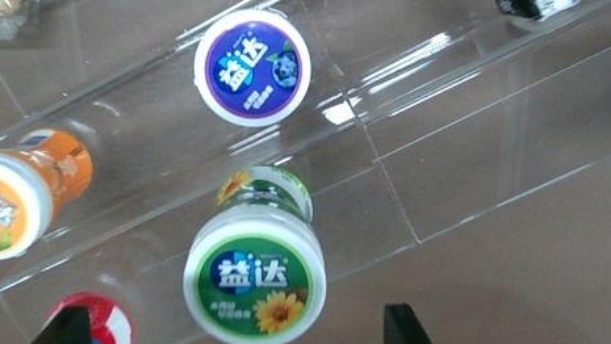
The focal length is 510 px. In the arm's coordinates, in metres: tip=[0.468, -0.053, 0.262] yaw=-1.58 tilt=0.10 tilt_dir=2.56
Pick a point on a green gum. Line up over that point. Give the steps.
Green gum: pixel (256, 275)
Going straight down, the gripper lands at: (253, 259)
Error right in the image ≈ 0.002 m
Error up in the image ≈ -0.006 m
Image right, in the arm's axes = (cos(yaw), sin(yaw)) = (cos(-1.58), sin(-1.58)) = (-0.009, -1.000)
Image up, in the arm's axes = (-sin(yaw), cos(yaw)) = (1.000, -0.009)
Move = error right * image right + error up * image up = 0.002 * (-0.009, -1.000) + (-0.006) * (1.000, -0.009) = (-0.006, -0.002) m
Goal = tip + move = (0.468, -0.053) + (-0.006, -0.002) = (0.462, -0.055) m
Distance to move = sqrt((-0.006)^2 + (-0.002)^2) = 0.006 m
Lined up already (within 0.02 m)? 0.006 < 0.02, so yes
